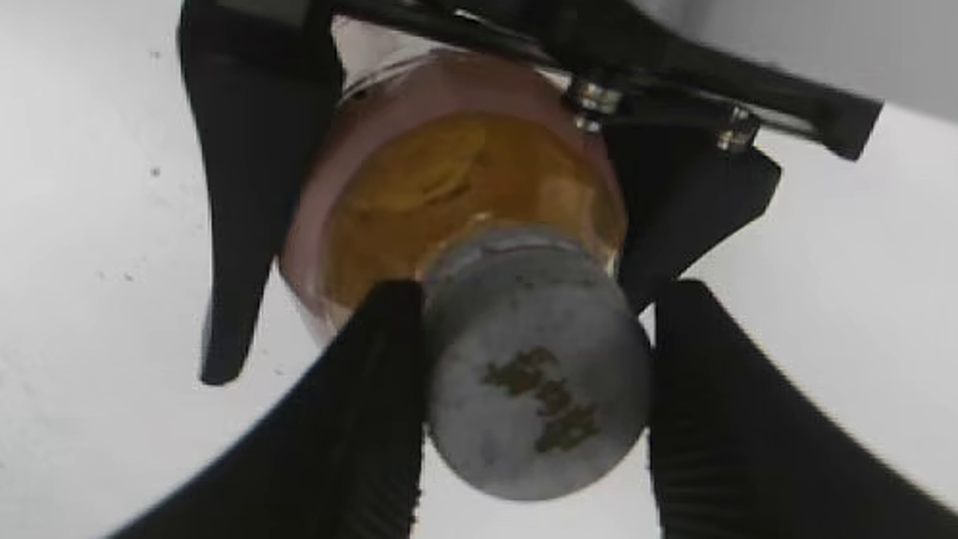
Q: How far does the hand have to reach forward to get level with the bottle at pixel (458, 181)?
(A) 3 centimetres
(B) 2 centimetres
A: A
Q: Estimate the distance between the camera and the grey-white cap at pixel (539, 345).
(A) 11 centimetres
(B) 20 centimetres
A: A
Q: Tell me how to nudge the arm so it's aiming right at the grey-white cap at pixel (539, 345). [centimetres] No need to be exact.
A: left 0 centimetres; up 1 centimetre
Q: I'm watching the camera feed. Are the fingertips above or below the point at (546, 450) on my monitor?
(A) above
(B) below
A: A
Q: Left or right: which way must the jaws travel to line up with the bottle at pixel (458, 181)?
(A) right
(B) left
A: B
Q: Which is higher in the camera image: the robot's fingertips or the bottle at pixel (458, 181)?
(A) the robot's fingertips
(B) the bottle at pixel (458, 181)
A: B
